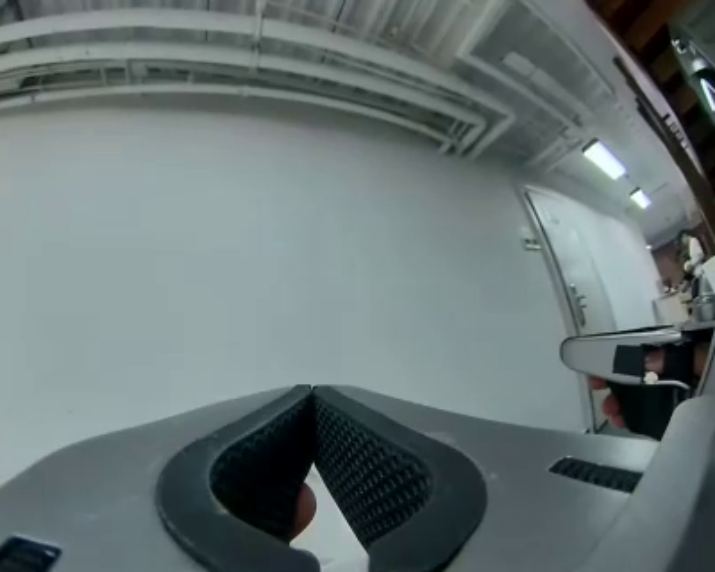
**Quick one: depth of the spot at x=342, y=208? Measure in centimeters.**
128.8 cm

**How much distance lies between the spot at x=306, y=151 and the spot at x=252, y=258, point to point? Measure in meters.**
0.712 m

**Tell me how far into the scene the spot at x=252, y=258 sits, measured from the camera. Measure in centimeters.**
100.7 cm

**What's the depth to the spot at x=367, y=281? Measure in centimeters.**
120.7 cm

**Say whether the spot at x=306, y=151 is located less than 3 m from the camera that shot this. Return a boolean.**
true

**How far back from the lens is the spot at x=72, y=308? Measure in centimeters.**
63.6 cm

